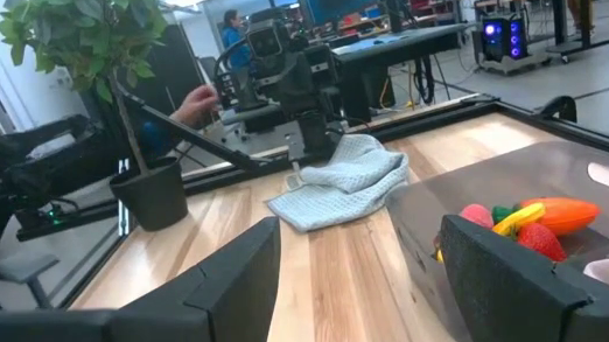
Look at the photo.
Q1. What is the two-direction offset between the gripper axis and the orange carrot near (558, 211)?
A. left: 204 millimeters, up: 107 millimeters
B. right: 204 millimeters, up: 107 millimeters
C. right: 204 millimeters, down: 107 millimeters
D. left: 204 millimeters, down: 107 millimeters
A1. C.

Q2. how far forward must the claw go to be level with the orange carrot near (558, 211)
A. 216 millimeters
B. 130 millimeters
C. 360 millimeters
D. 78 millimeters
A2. A.

